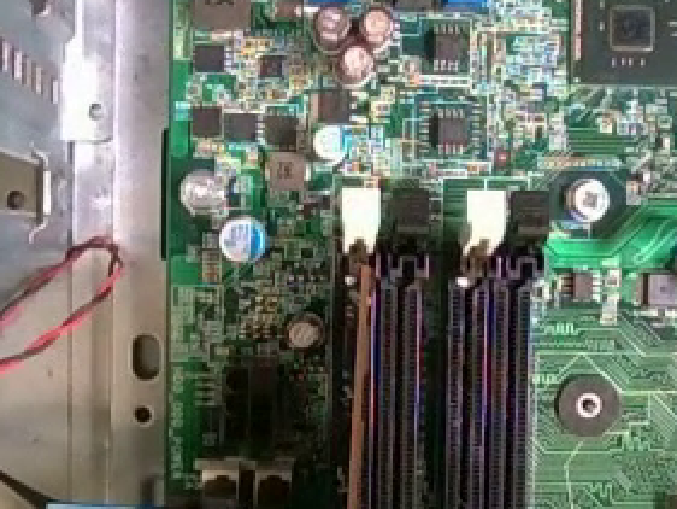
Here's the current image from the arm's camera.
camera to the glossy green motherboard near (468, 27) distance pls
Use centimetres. 18.0 centimetres
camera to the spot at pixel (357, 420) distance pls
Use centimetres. 16.3 centimetres
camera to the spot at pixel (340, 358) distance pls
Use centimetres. 16.9 centimetres
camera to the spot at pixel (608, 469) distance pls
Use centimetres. 18.4 centimetres
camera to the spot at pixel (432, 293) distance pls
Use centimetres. 17.5 centimetres
